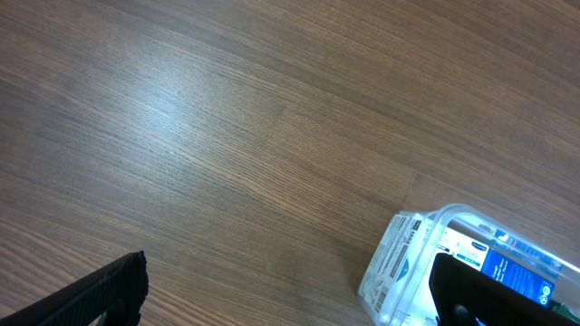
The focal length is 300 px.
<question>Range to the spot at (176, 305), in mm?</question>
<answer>Roughly 288 millimeters.</answer>
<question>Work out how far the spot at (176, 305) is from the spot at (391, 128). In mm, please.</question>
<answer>Roughly 289 millimeters.</answer>
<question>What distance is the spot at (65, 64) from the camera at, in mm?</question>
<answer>Roughly 295 millimeters.</answer>
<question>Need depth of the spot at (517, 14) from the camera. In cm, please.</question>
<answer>Roughly 35.5 centimeters.</answer>
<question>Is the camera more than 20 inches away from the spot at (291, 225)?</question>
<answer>No.</answer>
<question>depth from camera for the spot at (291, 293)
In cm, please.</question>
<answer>Roughly 30.0 centimeters.</answer>
